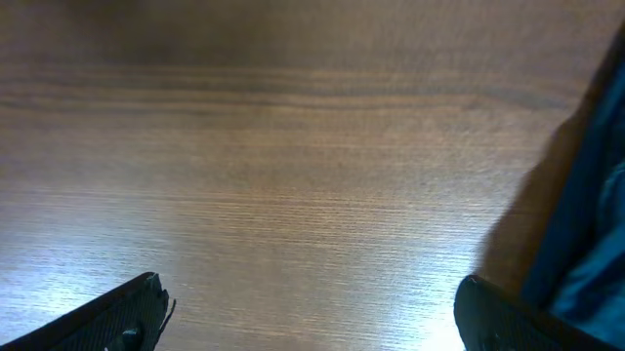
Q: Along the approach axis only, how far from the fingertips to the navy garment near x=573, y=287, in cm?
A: 6.9 centimetres
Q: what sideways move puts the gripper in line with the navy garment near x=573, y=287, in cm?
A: right by 15.4 centimetres
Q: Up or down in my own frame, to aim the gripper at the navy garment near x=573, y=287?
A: down
